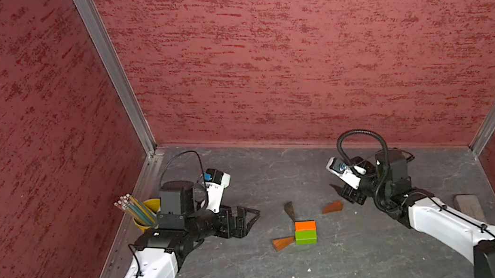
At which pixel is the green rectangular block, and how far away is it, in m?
(301, 237), 0.968 m
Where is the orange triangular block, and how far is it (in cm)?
(279, 244), 96.0 cm
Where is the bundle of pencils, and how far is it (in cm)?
(140, 210), 89.2 cm
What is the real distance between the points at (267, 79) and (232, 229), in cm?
51.5
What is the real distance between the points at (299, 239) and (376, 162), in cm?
34.4
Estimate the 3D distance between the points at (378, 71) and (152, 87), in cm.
70.3
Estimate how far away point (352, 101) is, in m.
1.10
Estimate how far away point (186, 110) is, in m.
1.15
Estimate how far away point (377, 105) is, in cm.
111.6
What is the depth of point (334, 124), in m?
1.18
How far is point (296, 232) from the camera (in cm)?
97.9
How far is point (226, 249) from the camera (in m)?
0.98
